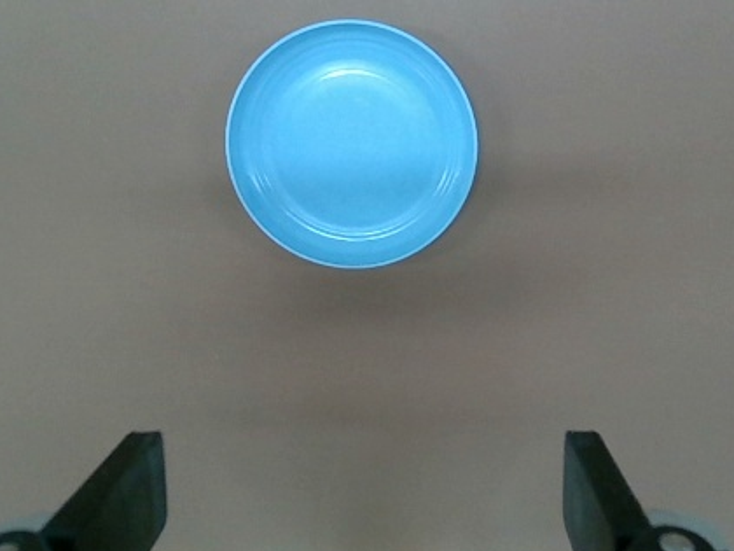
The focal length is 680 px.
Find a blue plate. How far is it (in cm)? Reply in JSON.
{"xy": [353, 142], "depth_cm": 54.5}
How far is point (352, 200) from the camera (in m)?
0.55
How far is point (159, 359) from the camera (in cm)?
59.1
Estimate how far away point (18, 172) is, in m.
0.56
